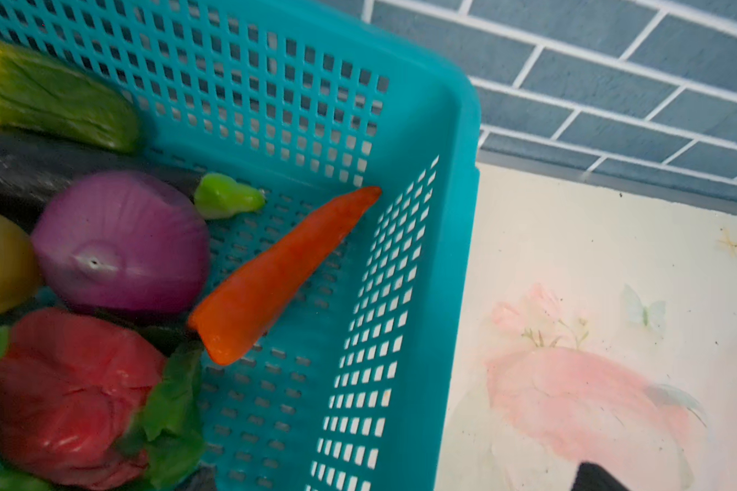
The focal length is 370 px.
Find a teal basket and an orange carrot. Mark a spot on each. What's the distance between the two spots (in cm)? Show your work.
Teal basket: at (281, 96), depth ≈ 22.9 cm
Orange carrot: at (244, 304), depth ≈ 19.7 cm
Difference across the image ≈ 11.8 cm
Depth difference = 22.9 - 19.7 = 3.2 cm
Distance = √(difference across the image² + depth difference²) = √(11.8² + 3.2²) = 12.2 cm
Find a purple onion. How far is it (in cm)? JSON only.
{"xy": [119, 238], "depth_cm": 17.1}
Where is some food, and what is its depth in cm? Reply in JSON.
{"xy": [9, 87], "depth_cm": 20.7}
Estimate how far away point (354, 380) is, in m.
0.19
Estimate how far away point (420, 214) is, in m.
0.19
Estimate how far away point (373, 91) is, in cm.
21.6
